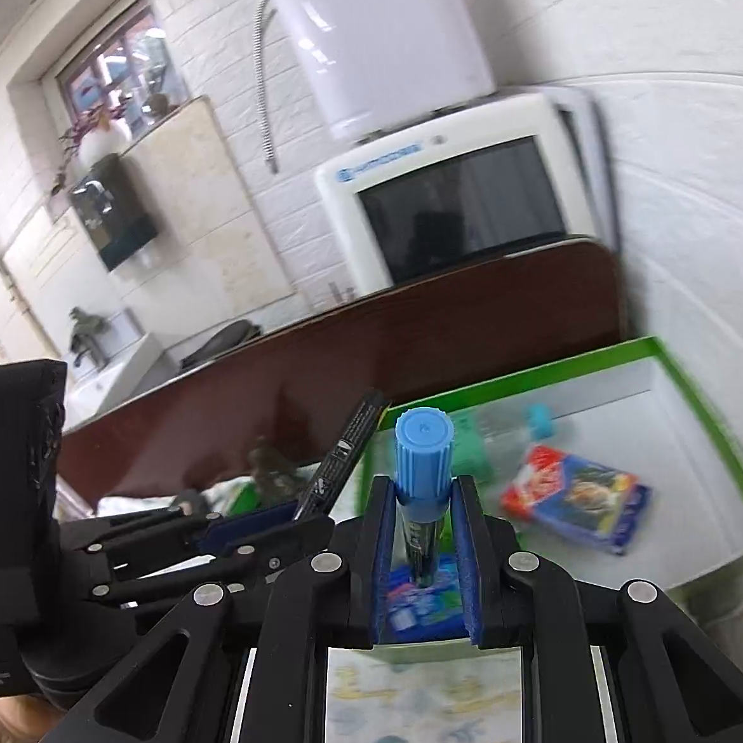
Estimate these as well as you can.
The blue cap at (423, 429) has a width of 1.5 cm.
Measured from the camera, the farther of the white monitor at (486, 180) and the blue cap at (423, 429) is the white monitor.
